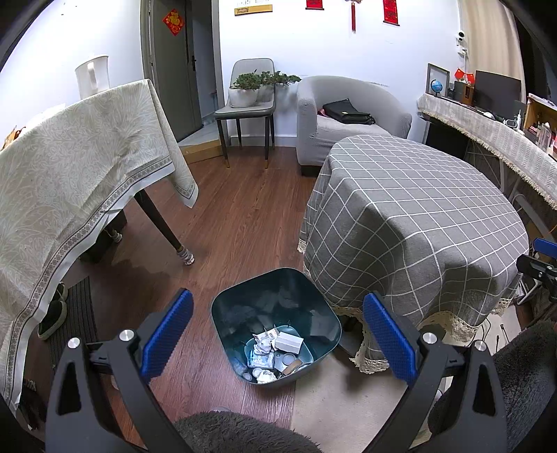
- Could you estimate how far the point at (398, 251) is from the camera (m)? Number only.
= 0.236
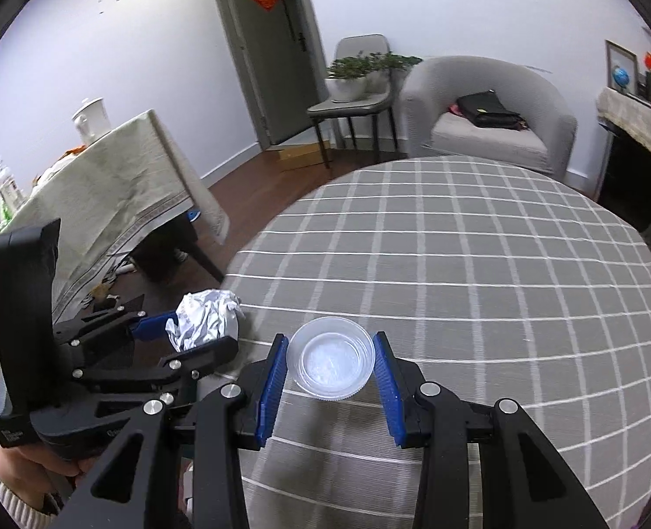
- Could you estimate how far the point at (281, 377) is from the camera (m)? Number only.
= 0.104
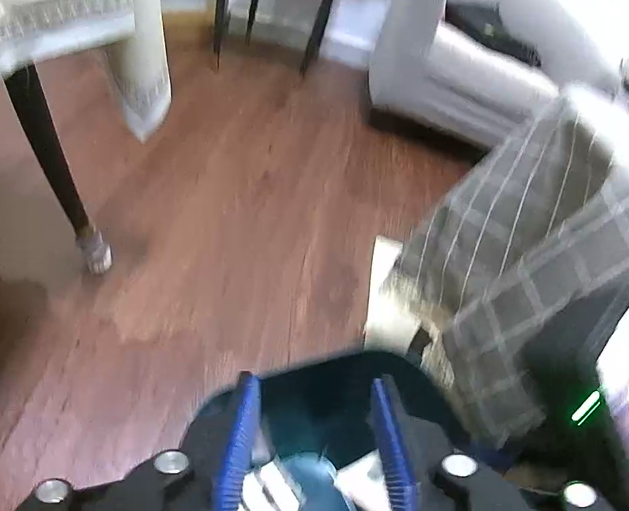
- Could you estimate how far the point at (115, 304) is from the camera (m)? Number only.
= 0.637
